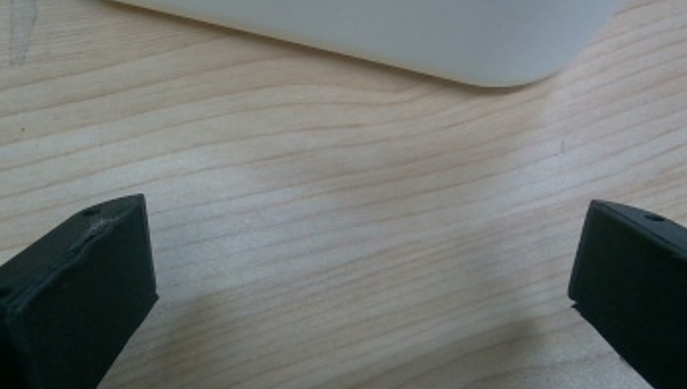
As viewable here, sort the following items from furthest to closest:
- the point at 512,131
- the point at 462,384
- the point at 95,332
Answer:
the point at 512,131 → the point at 462,384 → the point at 95,332

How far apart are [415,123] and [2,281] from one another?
107 mm

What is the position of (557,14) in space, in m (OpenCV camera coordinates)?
(0.052, -0.044, 0.106)

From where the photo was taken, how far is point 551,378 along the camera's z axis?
4.02 inches

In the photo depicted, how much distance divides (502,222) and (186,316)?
0.086 meters

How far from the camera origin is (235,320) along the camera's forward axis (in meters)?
0.103

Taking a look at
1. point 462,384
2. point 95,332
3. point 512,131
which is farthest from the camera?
point 512,131

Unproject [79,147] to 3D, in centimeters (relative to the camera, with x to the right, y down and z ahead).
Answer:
(-7.8, -1.4, 12.2)

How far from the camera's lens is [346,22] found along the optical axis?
0.122m

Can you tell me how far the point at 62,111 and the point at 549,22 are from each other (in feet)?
0.460

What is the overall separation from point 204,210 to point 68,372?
0.194 ft

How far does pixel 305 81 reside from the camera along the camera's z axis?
135 mm

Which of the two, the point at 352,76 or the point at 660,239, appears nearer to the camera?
the point at 660,239

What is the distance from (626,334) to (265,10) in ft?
0.391

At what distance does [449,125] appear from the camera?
13.1 centimetres

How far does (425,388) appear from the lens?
9.9 centimetres

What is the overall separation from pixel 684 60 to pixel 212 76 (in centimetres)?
15.5

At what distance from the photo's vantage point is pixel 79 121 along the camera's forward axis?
12.5 cm

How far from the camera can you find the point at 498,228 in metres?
0.118

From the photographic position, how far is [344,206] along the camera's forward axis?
0.386 ft

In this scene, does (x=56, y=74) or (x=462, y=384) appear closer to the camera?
(x=462, y=384)

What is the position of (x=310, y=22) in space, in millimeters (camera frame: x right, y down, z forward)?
(-10, -51, 126)

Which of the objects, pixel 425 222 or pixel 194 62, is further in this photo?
pixel 194 62
